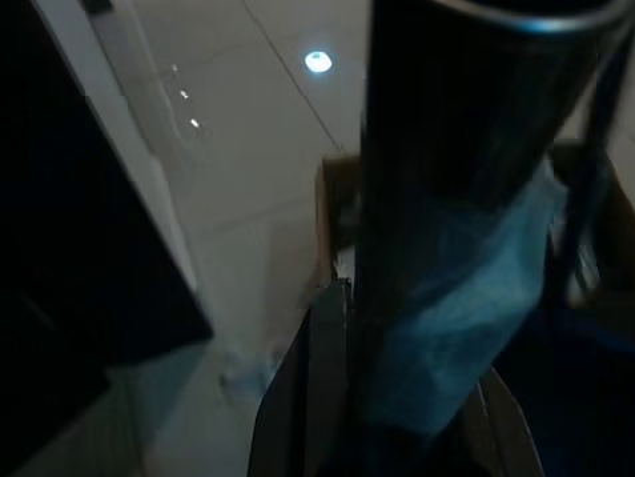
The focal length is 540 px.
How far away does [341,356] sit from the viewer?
2.90 inches

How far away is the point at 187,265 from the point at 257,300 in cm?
11.6

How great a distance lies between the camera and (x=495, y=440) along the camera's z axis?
67 millimetres

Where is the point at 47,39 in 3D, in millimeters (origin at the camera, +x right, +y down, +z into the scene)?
(-216, -159, 432)

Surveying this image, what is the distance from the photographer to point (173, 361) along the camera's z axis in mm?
777

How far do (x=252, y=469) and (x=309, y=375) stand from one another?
1.4 centimetres

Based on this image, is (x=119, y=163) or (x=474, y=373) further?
(x=119, y=163)

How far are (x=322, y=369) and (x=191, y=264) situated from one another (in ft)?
2.634

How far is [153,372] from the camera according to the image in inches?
30.47

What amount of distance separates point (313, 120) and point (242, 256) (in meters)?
0.329

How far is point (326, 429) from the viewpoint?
0.211 feet

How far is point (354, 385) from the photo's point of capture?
64 mm

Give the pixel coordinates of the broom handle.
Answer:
(447,247)

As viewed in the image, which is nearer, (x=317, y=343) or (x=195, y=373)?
(x=317, y=343)

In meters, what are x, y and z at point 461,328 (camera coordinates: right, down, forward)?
(0.015, 0.010, 0.055)

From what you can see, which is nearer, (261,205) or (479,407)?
(479,407)

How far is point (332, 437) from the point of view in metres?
0.063

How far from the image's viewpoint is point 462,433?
67 millimetres
